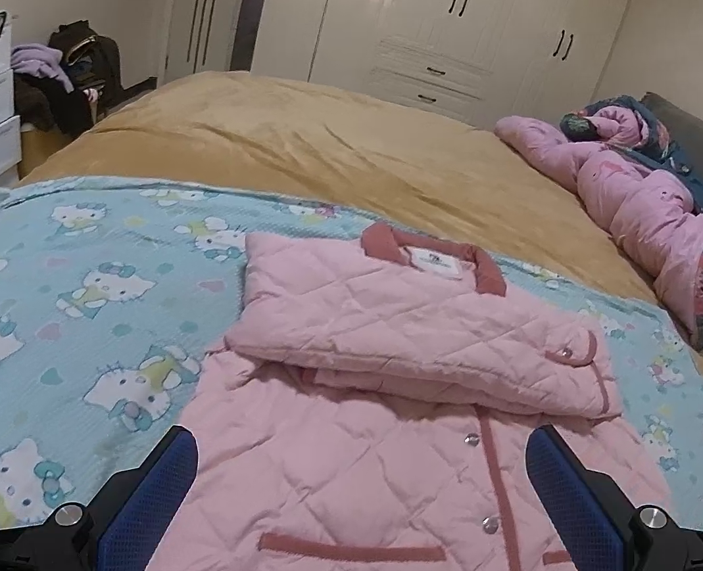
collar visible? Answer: Yes.
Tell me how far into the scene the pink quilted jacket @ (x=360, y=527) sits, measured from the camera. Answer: 27.1 cm.
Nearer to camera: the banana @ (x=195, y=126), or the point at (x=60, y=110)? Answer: No banana in this image.
